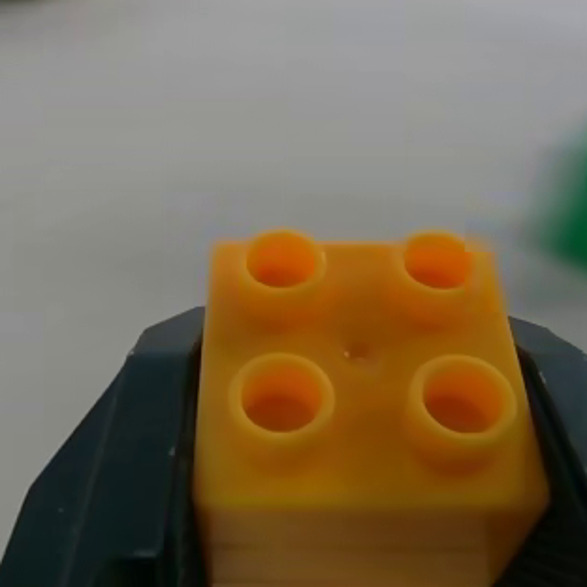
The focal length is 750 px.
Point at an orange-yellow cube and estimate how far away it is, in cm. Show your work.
Location: (369, 478)
Edge pixels: (198, 429), (531, 429)
Apparent size = 531 - 198 = 333 px
Physical size ≈ 3.2 cm
Depth = focal length × physical size / apparent size = 750 × 3.2 / 333 = 7.2 cm
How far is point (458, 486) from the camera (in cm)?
6.6
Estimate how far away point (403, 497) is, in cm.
6.6
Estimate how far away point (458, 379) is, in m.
0.070
